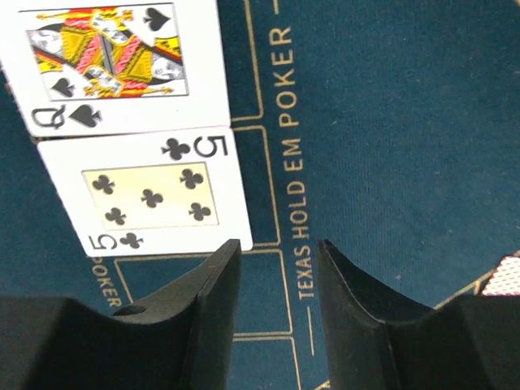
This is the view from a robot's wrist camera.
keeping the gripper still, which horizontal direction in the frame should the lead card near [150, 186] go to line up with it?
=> right
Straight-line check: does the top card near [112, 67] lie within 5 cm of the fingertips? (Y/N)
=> N
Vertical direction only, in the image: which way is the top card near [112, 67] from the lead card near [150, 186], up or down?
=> up
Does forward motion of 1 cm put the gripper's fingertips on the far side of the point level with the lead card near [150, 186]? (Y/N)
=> N
